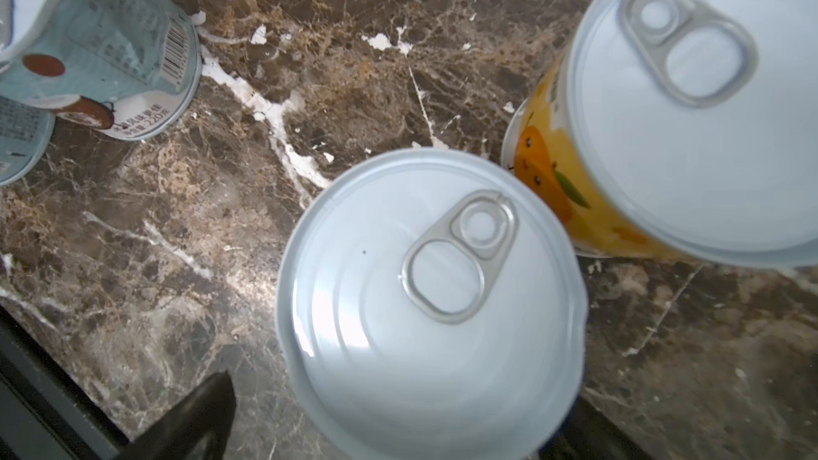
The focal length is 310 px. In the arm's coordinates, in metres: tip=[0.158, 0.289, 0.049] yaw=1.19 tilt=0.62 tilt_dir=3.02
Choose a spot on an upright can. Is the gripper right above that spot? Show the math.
Upright can: pixel (432, 316)
Spot straight below the gripper: (377, 387)
Gap right in the image ≈ 0.017 m
Gap up in the image ≈ 0.024 m
Image right, in the arm's axes = (cos(yaw), sin(yaw)) = (cos(1.19), sin(1.19)) = (0.372, 0.928)
Image up, in the arm's axes = (-sin(yaw), cos(yaw)) = (-0.928, 0.372)
Move = gap right * image right + gap up * image up = 0.017 * (0.372, 0.928) + 0.024 * (-0.928, 0.372) = (-0.016, 0.025) m
Goal = tip + move = (0.158, 0.289) + (-0.016, 0.025) = (0.142, 0.314) m
Distance to move = sqrt((-0.016)^2 + 0.025^2) = 0.030 m
Lined up (within 0.02 m)? 0.030 >= 0.02, so no
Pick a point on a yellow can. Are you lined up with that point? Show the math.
Yellow can: pixel (695, 108)
Spot straight below the gripper: (377, 387)
Gap right in the image ≈ 0.079 m
Gap up in the image ≈ 0.069 m
Image right, in the arm's axes = (cos(yaw), sin(yaw)) = (cos(1.19), sin(1.19)) = (0.372, 0.928)
Image up, in the arm's axes = (-sin(yaw), cos(yaw)) = (-0.928, 0.372)
Move = gap right * image right + gap up * image up = 0.079 * (0.372, 0.928) + 0.069 * (-0.928, 0.372) = (-0.035, 0.099) m
Goal = tip + move = (0.158, 0.289) + (-0.035, 0.099) = (0.123, 0.388) m
Distance to move = sqrt((-0.035)^2 + 0.099^2) = 0.105 m
Lined up (within 0.02 m)? 0.105 >= 0.02, so no
